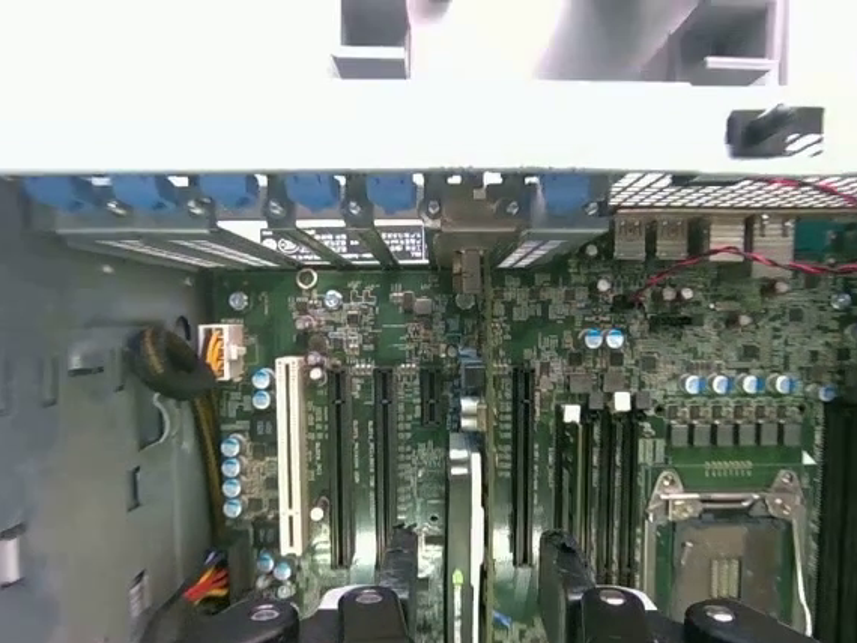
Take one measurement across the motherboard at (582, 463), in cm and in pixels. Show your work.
True size ≈ 27.5 cm
Edge pixels: (224, 510), (823, 432)
Size in pixels = sqrt((823 - 224)^2 + (510 - 432)^2) = 604 px
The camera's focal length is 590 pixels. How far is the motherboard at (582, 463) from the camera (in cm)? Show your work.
Distance = focal length * true size / size in pixels = 590 * 27.5 / 604 = 26.9 cm
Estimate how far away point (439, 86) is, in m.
0.111
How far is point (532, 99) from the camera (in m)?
0.111
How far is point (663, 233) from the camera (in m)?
0.247
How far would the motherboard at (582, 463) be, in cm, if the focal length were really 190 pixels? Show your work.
Distance = focal length * true size / size in pixels = 190 * 27.5 / 604 = 8.7 cm
